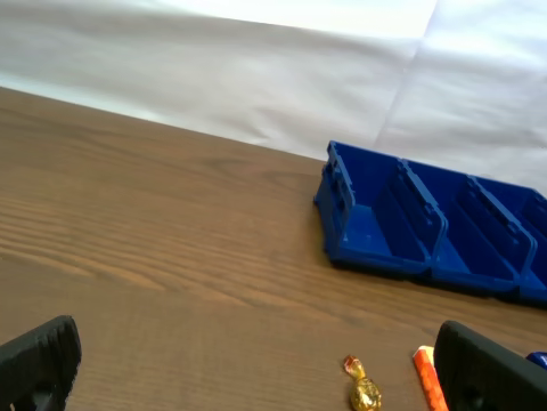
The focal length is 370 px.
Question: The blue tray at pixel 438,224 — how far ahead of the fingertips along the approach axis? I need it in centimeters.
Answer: 25.8 centimeters

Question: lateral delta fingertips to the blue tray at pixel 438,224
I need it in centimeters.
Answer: right 17.0 centimeters

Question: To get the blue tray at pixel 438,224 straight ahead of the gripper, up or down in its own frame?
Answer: down

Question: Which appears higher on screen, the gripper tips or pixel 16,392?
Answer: the gripper tips

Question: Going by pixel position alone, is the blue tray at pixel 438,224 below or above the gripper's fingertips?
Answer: above

